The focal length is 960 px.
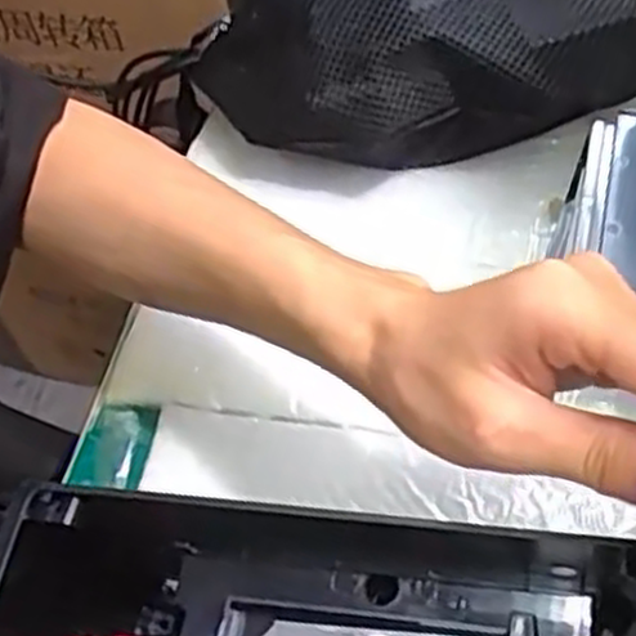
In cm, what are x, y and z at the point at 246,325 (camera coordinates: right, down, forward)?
(-2.6, 0.2, 36.0)

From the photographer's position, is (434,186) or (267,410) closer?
(267,410)

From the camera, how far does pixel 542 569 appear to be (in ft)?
0.949

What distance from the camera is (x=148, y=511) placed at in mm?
296

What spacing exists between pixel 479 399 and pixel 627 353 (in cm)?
4.4

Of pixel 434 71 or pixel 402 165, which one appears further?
pixel 402 165

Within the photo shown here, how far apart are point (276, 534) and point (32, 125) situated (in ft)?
0.669

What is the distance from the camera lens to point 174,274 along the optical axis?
1.196 ft

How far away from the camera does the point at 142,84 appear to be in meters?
0.567

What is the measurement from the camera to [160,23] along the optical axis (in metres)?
0.709

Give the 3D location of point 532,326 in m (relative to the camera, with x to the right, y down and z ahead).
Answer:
(0.056, 0.002, 0.247)

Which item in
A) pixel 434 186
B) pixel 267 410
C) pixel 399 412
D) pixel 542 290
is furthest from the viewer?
pixel 434 186

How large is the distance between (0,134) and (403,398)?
206 mm

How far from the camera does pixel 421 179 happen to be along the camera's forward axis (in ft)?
1.680

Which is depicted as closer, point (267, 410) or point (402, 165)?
point (267, 410)

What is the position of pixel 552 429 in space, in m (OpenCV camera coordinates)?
(0.062, 0.029, 0.249)

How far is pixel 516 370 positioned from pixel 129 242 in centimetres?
17.4

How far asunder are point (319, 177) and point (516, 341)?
11.54 inches

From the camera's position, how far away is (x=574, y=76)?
47.3 centimetres

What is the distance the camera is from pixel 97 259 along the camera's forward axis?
1.294 feet

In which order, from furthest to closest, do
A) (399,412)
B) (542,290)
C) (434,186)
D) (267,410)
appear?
(434,186), (267,410), (399,412), (542,290)

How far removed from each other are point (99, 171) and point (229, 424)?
5.20 inches

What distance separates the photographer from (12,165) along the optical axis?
1.301 ft
